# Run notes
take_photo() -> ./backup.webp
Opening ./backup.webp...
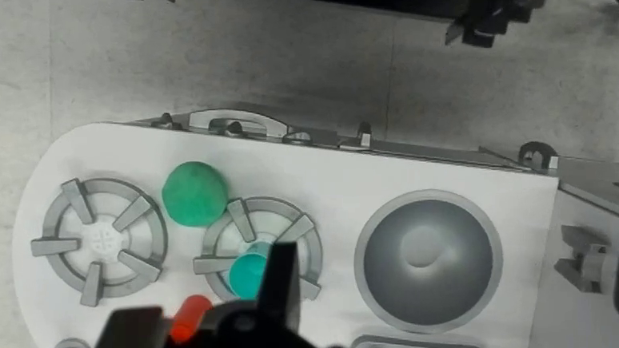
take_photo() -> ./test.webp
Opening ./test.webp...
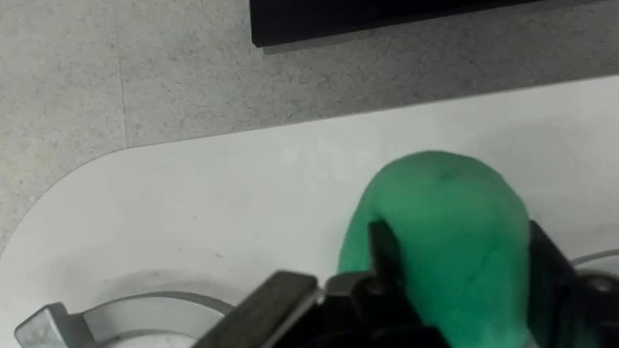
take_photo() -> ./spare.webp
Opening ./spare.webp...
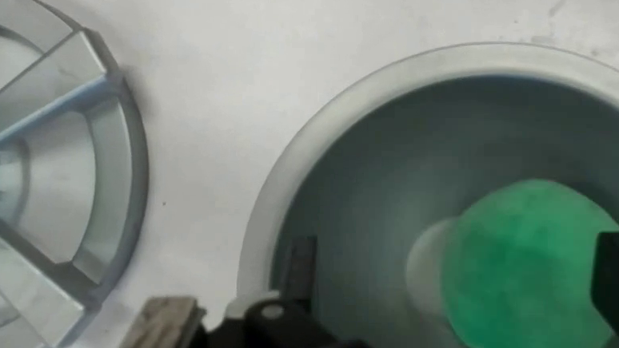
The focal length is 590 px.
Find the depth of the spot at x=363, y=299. That's 20.4 centimetres.
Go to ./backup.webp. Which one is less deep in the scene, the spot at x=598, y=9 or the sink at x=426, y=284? The sink at x=426, y=284 is nearer.
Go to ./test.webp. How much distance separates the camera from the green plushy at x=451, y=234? About 15.1 centimetres.
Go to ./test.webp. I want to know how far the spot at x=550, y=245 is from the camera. About 14.5 centimetres from the camera.
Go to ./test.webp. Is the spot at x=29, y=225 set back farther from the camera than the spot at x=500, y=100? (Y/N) Y
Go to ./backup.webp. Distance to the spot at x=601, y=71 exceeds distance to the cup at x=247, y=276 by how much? Something like 42.3 centimetres.
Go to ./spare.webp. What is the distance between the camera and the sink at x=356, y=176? Around 20.3 centimetres.
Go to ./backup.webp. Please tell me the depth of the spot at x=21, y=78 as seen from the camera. About 108.2 centimetres from the camera.
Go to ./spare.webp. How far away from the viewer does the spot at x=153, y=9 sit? About 21.5 centimetres from the camera.
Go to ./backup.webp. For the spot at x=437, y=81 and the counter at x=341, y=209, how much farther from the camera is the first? By about 38.8 centimetres.
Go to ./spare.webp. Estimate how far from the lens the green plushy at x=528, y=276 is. I'd say 17.8 centimetres.
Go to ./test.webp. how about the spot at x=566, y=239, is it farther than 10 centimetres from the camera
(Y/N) Y
